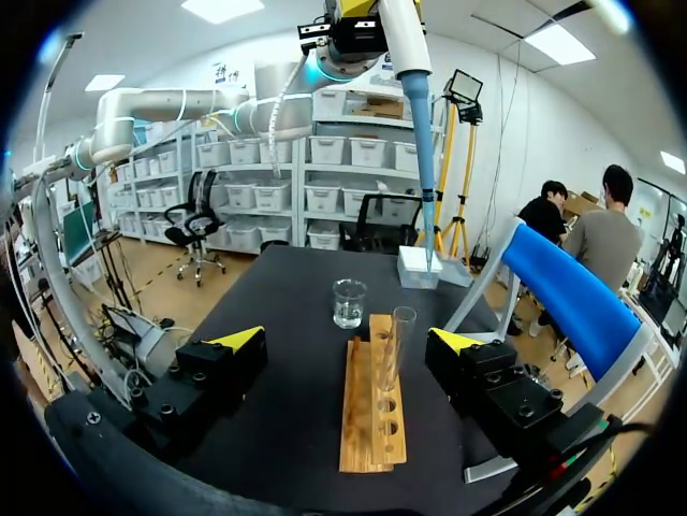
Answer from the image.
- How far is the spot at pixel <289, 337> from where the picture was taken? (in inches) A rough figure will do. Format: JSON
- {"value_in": 16}
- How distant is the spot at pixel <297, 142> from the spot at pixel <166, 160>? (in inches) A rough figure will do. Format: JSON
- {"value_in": 64}
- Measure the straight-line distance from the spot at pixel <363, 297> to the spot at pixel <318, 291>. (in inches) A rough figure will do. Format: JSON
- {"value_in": 6}
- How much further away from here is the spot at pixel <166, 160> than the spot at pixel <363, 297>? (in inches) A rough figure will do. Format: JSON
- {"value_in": 53}
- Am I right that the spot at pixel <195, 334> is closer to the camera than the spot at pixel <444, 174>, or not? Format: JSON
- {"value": true}
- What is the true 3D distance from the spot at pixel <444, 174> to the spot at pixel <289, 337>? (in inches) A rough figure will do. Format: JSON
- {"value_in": 65}
